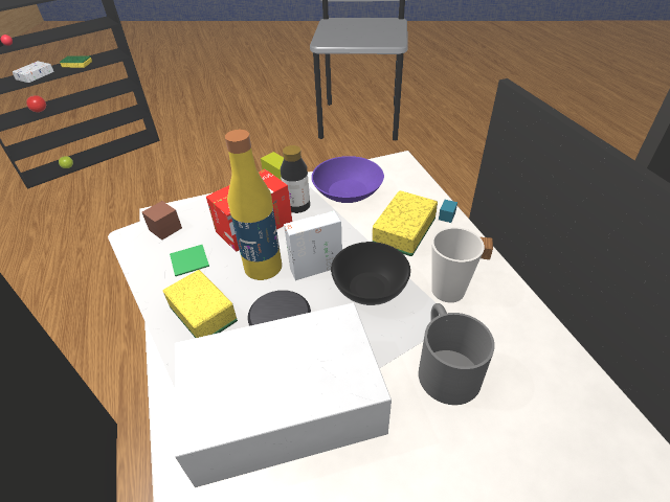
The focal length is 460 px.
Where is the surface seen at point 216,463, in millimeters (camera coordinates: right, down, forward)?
(-120, 215, 461)

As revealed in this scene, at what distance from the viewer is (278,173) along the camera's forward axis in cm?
85.1

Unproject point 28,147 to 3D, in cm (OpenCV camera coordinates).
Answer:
(-139.7, -47.0, 208.6)

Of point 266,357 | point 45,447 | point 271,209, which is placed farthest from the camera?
point 45,447

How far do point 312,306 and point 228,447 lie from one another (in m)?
0.25

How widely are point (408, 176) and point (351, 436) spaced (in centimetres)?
54.2

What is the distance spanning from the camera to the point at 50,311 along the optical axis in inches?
61.80

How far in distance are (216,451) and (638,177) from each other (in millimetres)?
691

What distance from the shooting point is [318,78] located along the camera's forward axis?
214.2cm

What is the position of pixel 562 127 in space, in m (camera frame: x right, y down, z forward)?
(0.400, -0.218, 0.804)

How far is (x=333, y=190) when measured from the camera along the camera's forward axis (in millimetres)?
859

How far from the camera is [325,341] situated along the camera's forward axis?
52.1cm

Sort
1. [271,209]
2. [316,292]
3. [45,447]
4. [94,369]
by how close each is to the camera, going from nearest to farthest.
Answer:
[271,209]
[316,292]
[45,447]
[94,369]

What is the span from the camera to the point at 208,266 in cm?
72.8

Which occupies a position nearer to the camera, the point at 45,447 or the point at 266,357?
the point at 266,357

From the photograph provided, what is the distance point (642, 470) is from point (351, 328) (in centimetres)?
34.1

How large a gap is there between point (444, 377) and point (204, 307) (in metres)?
0.32

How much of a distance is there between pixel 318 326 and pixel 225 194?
1.025 ft

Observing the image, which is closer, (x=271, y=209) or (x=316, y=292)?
(x=271, y=209)

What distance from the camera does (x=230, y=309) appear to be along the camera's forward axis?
0.62 meters

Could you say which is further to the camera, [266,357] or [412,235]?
[412,235]

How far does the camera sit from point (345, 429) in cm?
48.5

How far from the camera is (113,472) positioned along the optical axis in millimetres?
1148
